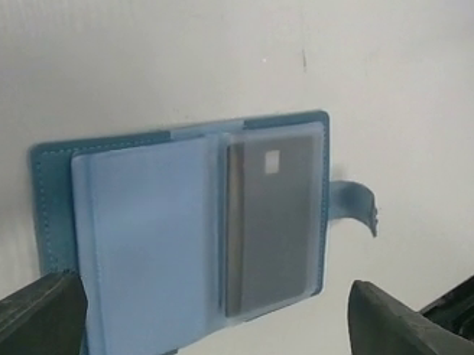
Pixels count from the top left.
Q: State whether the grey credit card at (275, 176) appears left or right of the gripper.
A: Should be right.
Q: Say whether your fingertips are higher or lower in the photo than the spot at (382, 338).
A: In the photo, the fingertips appear higher than the spot at (382, 338).
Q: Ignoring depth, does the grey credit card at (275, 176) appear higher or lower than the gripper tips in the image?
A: In the image, the grey credit card at (275, 176) appears higher than the gripper tips.
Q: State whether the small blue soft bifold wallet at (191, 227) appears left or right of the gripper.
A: Should be left.
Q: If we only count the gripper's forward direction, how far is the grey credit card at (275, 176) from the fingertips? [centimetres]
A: About 10.8 cm.
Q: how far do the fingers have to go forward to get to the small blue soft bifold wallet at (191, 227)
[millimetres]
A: Around 73 mm forward.
